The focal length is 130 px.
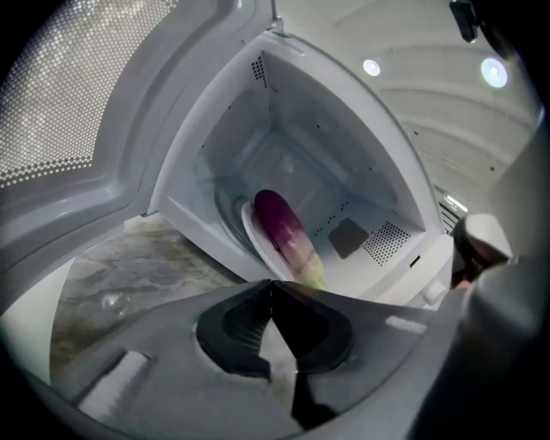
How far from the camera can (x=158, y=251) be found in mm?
108

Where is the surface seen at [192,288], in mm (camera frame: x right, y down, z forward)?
(-81, 69, 110)

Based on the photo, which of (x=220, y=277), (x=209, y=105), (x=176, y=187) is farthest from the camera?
(x=220, y=277)

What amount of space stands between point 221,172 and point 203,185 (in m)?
0.083

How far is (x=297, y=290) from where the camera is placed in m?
0.084

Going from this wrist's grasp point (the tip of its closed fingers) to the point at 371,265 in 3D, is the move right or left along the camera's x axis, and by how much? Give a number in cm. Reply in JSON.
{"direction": "right", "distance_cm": 14.6}

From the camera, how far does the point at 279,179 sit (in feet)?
1.103

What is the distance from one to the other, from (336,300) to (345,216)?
27.4cm

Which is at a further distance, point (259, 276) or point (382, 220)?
point (382, 220)

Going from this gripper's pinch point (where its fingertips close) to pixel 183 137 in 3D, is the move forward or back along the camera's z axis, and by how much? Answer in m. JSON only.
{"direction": "back", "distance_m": 0.022}

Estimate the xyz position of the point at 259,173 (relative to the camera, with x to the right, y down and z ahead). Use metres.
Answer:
(-0.036, -0.126, 0.338)

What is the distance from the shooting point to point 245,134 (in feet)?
0.756

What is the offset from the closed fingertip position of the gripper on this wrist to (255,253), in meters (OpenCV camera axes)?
(-0.027, -0.016, 0.033)

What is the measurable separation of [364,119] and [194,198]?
191mm

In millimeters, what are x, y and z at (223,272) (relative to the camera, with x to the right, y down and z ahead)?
(-61, 67, 151)

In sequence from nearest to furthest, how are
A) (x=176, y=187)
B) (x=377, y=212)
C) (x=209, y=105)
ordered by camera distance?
(x=209, y=105) → (x=176, y=187) → (x=377, y=212)

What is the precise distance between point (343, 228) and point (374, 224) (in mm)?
78

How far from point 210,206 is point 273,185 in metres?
0.221

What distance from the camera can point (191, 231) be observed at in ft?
0.410

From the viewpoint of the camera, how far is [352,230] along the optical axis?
253 mm

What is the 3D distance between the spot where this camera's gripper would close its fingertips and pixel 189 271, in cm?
9.8

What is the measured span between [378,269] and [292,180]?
0.273 metres

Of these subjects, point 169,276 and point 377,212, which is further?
point 377,212

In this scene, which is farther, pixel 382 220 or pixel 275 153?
pixel 275 153

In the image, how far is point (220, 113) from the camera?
9.7cm

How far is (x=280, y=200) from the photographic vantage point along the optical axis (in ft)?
0.611

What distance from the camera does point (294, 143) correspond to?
30.1 centimetres
